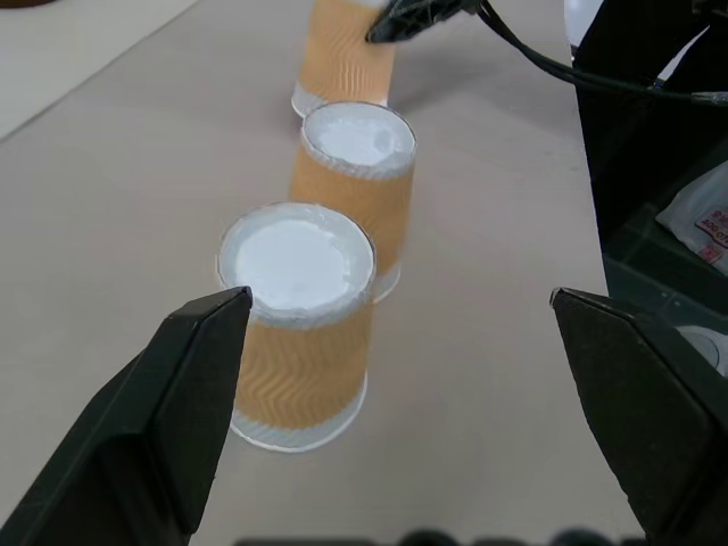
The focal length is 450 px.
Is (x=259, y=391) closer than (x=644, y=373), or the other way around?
(x=644, y=373)

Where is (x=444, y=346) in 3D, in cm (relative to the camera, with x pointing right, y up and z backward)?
(4.0, -3.6, -22.3)

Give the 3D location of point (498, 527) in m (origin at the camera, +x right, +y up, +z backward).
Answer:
(0.052, -0.098, -0.171)

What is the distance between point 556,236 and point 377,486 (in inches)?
7.85

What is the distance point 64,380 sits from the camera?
187mm

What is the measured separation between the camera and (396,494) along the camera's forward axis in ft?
0.575

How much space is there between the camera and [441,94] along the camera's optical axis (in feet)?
1.276

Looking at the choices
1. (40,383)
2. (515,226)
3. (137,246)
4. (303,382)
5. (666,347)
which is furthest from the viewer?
(515,226)

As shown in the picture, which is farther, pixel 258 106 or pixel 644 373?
pixel 258 106

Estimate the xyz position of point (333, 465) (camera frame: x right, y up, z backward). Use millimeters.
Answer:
(-12, -77, -180)

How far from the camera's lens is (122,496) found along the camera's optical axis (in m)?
0.057

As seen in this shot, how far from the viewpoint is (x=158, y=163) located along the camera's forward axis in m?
0.281

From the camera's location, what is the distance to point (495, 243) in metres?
0.279

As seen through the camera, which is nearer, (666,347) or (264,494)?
(666,347)

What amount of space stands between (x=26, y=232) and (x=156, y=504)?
230 millimetres

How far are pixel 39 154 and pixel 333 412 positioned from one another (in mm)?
244

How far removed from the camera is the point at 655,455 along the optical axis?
6.9cm

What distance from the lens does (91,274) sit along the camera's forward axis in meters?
0.222

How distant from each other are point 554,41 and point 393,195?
1.410ft

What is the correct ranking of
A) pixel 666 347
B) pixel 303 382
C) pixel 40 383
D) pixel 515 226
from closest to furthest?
pixel 666 347 < pixel 303 382 < pixel 40 383 < pixel 515 226

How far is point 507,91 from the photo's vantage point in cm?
41.2

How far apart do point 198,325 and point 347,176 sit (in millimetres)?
118

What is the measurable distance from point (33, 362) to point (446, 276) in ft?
0.662
